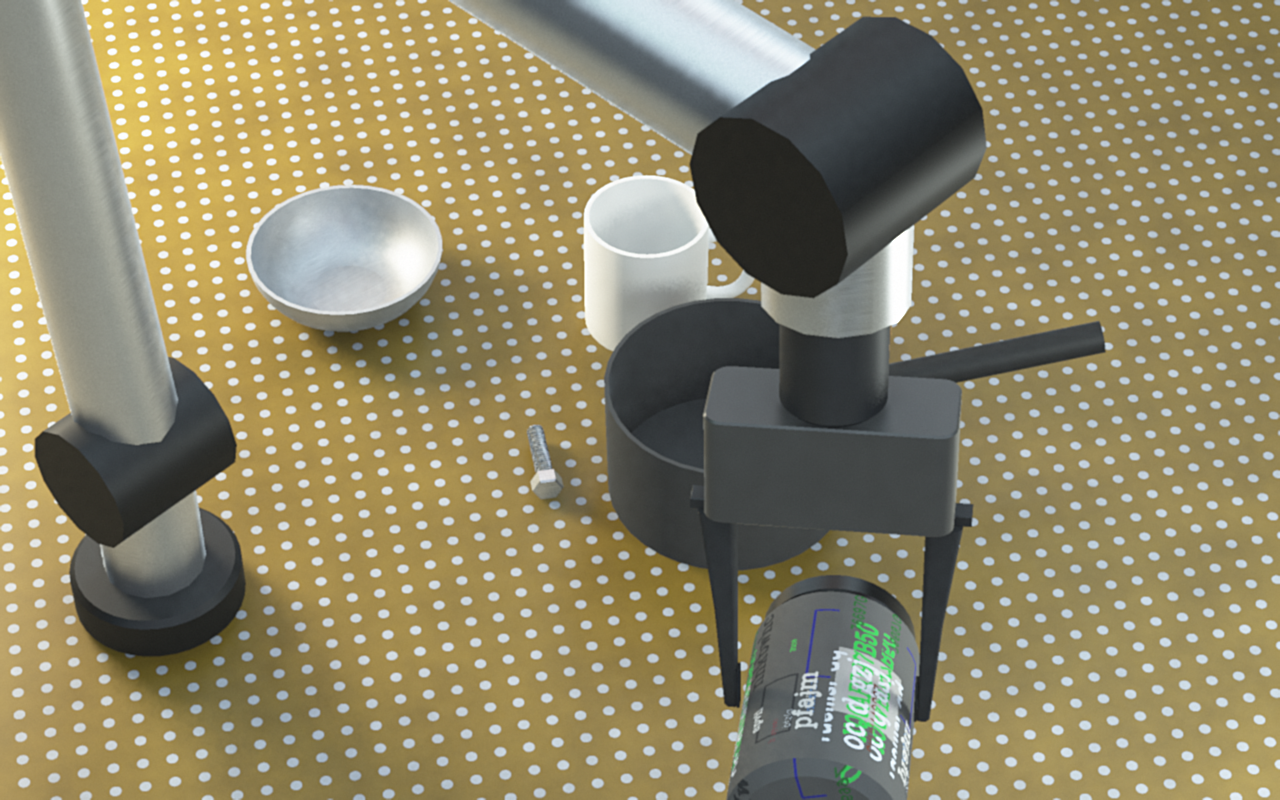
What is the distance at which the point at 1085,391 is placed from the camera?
77.96 inches

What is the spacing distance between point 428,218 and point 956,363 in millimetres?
429

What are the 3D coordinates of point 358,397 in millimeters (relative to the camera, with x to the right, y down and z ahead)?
(-201, -2, 1971)

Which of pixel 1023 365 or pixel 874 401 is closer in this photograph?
pixel 874 401

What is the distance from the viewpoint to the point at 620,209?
2.009 m

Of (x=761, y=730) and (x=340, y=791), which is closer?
(x=761, y=730)

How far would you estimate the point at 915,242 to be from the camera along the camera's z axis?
209.4 centimetres

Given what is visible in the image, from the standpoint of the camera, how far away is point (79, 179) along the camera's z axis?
1570mm

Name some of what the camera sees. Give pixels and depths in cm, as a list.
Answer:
- bowl (344, 256): 207.1 cm
- bolt (545, 473): 189.3 cm

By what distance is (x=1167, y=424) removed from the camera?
1.957 m

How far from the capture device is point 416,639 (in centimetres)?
181.1

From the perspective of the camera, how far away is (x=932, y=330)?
2.025 meters

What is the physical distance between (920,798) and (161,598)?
50.3 cm

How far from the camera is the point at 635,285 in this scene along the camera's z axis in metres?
1.953

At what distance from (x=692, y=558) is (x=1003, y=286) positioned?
1.203ft

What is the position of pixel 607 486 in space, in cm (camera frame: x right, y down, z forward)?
(-2.2, 6.0, 191.1)

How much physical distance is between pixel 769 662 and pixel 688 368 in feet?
2.042

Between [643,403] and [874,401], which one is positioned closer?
[874,401]
